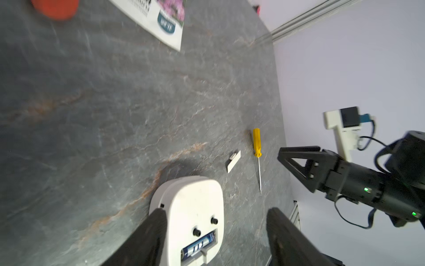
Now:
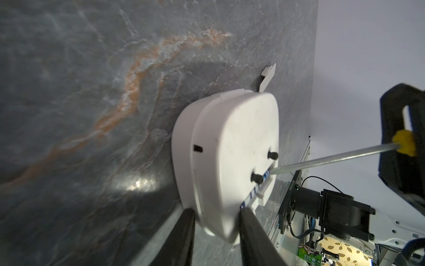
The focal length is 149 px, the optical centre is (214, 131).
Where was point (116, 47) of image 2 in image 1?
[154, 162]
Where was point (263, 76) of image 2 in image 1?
[230, 159]
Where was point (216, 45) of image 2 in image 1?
[198, 150]
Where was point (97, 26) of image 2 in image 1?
[149, 156]
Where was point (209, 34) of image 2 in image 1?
[194, 146]
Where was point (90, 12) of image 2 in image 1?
[148, 153]
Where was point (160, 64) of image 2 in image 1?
[169, 165]
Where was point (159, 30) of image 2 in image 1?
[170, 152]
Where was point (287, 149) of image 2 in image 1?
[264, 212]
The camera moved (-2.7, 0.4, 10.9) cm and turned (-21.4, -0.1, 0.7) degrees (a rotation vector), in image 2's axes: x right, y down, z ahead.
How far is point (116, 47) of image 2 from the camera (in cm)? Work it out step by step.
In image 1: (154, 162)
Lens distortion: small, but non-square pixels can throw off triangulation
Depth ≈ 6.6 cm
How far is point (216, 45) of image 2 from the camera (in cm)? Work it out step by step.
In image 1: (198, 150)
Lens distortion: small, but non-square pixels can throw off triangulation
Depth ≈ 11.6 cm
